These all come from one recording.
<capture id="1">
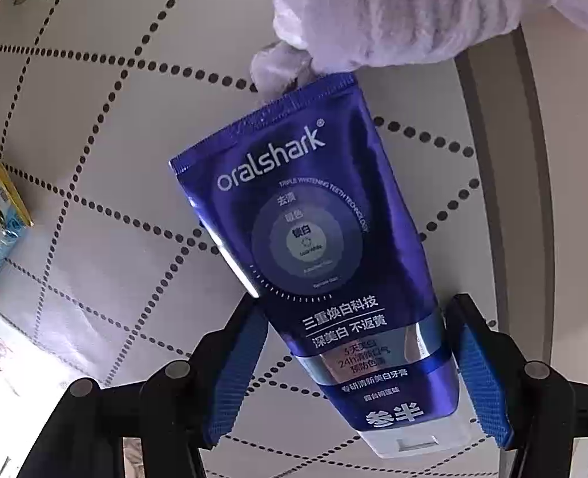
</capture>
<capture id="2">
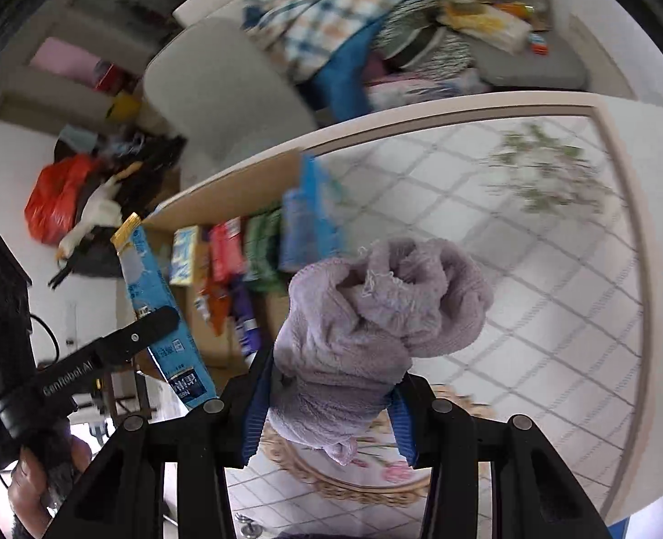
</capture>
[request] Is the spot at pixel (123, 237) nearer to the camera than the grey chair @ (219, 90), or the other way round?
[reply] spot at pixel (123, 237)
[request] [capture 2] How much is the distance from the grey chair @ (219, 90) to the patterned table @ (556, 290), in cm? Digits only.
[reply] 85.2
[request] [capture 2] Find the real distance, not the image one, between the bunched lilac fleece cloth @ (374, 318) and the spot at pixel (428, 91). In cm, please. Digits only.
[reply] 87.3
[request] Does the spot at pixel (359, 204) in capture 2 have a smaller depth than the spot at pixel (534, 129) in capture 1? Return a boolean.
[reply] False
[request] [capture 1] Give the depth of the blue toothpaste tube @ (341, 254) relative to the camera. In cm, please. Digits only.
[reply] 8.9
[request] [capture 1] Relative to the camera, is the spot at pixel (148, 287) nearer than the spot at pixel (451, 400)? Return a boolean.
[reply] False
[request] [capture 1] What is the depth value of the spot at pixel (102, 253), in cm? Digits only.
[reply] 13.2
